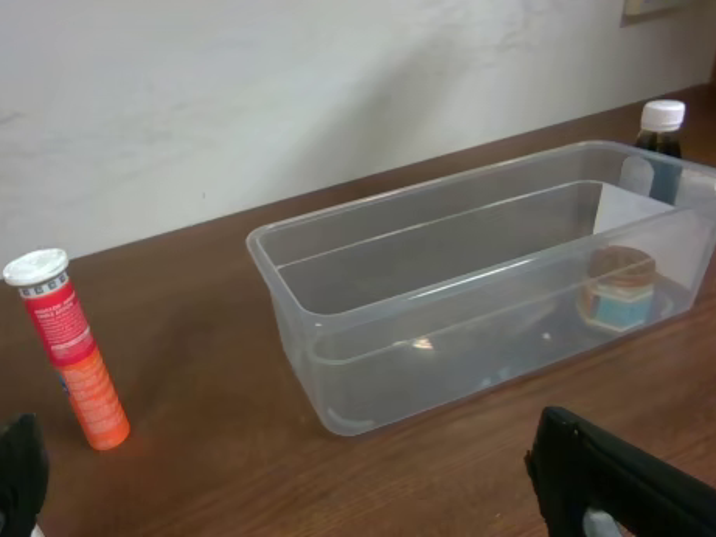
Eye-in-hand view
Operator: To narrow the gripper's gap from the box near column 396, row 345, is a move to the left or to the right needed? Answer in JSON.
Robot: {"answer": "right"}
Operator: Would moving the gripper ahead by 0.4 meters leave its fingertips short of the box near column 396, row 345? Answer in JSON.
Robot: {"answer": false}
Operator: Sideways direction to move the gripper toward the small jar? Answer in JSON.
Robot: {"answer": "right"}
